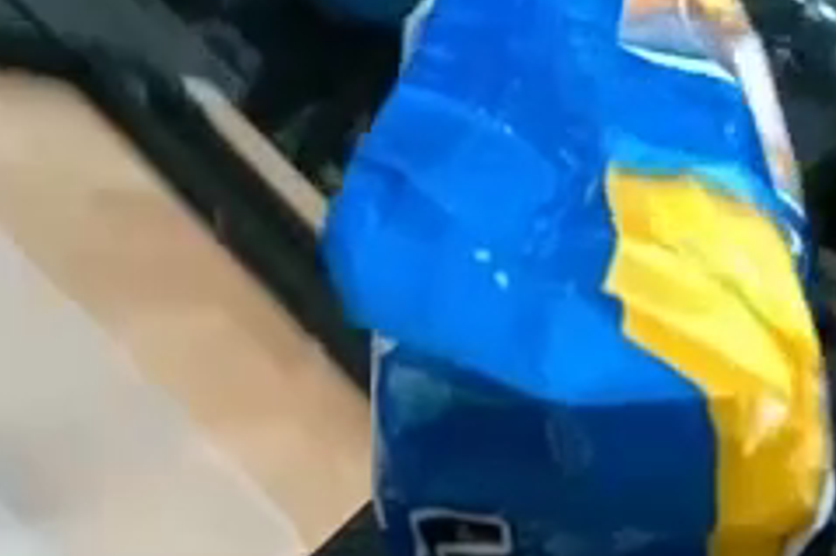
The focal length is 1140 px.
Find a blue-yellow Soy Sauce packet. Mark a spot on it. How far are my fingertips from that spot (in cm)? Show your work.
Where the fingertips would meet: pixel (569, 525), depth ≈ 11.0 cm
Blue-yellow Soy Sauce packet: pixel (568, 211), depth ≈ 7.6 cm
Ahead = object depth − fingertip depth = 7.6 − 11.0 = -3.4 cm
Right of the fingertips ≈ -0.3 cm
Down from the fingertips ≈ -2.7 cm
Distance = √(ahead² + right² + down²) = √((-3.4)² + (-0.3)² + (-2.7)²) = 4.4 cm
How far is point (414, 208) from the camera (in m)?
0.08
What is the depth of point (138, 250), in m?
0.61
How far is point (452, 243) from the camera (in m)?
0.07
